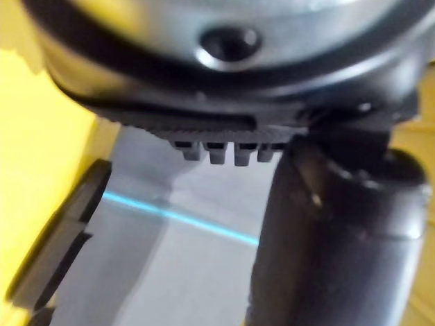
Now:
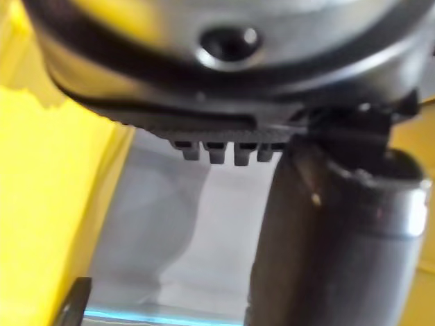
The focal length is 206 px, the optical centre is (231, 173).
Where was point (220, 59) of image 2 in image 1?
moved
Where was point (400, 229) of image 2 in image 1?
moved
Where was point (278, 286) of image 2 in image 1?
on the gripper
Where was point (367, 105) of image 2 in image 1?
on the gripper
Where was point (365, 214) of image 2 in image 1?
on the gripper
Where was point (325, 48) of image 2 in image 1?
moved
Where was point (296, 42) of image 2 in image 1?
moved
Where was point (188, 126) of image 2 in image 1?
on the gripper
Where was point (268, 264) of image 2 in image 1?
on the gripper
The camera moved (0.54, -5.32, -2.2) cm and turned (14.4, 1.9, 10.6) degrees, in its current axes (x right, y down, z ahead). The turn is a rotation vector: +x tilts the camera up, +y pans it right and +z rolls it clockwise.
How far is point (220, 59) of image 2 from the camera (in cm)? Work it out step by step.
In image 1: it moved, so can't triangulate
Depth ≈ 4.6 cm
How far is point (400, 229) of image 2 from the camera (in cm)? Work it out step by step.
In image 1: it moved, so can't triangulate
Depth ≈ 4.2 cm
